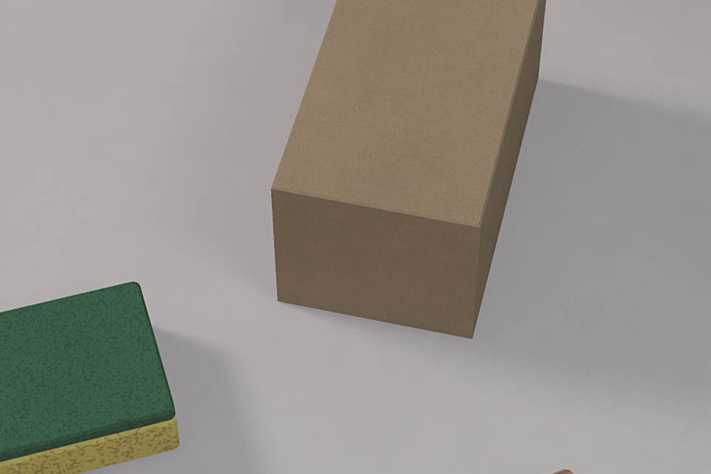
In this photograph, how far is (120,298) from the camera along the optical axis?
713 mm

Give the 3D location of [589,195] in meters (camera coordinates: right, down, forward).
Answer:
(0.092, -0.016, 0.776)

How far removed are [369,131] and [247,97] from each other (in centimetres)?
11.5

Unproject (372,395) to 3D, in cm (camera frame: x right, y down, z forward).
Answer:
(0.6, 5.7, 71.8)

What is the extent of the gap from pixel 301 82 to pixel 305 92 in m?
0.096

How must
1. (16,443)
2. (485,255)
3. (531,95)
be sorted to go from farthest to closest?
(531,95) → (485,255) → (16,443)

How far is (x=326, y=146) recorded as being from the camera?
703 mm

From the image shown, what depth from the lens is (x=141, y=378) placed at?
0.692 m

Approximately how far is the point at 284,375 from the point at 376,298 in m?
0.044

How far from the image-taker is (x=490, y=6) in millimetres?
746

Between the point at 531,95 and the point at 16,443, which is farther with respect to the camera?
the point at 531,95

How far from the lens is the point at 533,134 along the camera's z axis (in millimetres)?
796

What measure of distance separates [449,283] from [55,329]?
0.141m

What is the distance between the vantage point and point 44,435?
0.677m

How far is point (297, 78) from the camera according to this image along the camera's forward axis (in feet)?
2.675

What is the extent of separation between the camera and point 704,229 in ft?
2.510
